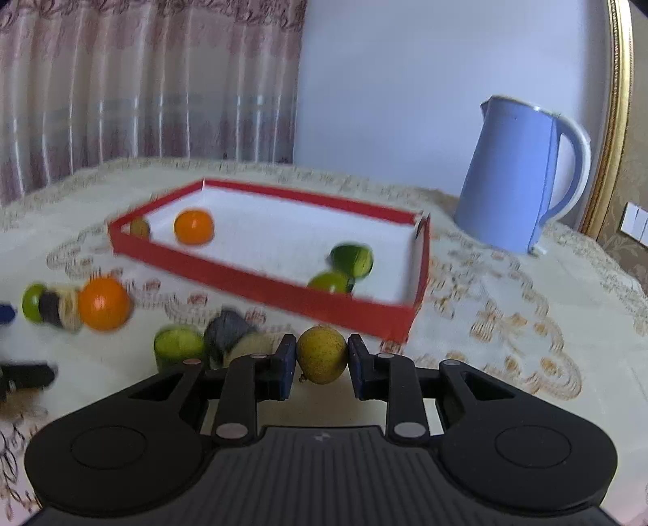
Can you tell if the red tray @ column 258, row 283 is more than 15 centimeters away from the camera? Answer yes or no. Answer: yes
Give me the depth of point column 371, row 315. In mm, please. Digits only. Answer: 203
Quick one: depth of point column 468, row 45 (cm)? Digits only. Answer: 70.6
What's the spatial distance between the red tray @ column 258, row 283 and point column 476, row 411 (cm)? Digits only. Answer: 18.1
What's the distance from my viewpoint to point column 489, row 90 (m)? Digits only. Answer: 0.744
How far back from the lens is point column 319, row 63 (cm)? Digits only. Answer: 106.0
